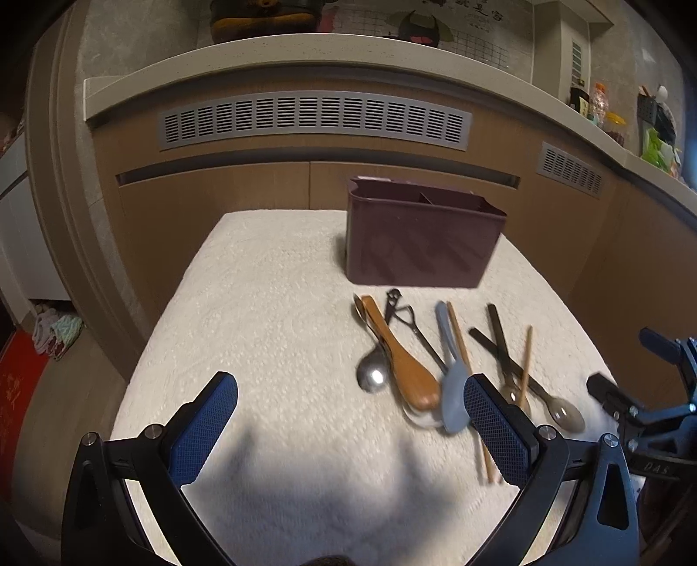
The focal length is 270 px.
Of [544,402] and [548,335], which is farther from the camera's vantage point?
[548,335]

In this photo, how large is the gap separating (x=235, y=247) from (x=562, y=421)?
0.446 m

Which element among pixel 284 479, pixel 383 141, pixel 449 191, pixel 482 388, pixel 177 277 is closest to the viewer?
pixel 482 388

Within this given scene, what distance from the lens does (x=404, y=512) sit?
0.129m

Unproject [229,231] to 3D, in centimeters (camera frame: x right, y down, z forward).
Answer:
(-19.6, -10.2, 39.7)

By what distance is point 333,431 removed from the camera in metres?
0.176

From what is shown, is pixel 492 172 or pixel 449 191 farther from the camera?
pixel 492 172

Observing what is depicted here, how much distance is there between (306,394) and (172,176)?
0.490m

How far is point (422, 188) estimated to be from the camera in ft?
1.025

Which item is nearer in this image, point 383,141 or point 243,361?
point 243,361

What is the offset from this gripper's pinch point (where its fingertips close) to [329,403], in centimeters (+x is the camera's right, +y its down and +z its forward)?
(-1.5, 4.9, 6.4)

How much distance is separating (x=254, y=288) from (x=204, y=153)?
1.032 feet

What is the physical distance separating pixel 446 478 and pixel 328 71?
54.1 cm

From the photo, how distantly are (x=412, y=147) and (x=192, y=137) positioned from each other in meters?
0.408

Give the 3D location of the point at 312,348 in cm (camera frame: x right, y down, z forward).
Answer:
(-3.3, 4.8, 23.5)

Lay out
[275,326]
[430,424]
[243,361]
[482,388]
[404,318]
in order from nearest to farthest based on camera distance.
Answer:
[482,388]
[430,424]
[243,361]
[275,326]
[404,318]

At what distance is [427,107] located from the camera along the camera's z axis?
0.375 m

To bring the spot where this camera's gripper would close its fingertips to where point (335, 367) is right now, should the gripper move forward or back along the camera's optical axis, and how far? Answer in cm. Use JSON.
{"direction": "forward", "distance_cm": 9.0}

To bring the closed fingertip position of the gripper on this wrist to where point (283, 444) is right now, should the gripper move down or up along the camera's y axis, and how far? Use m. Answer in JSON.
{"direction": "down", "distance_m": 0.071}

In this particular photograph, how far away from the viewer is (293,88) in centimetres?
34.3

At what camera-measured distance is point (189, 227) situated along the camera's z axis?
1.576ft

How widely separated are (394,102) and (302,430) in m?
0.483

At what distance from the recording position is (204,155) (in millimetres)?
399

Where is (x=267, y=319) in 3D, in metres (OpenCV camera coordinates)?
(-0.082, 0.025, 0.257)

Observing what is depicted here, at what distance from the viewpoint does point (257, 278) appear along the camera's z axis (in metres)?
0.308

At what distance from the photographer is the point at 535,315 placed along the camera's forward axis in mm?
291

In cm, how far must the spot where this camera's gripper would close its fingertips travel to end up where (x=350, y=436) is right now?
8.0
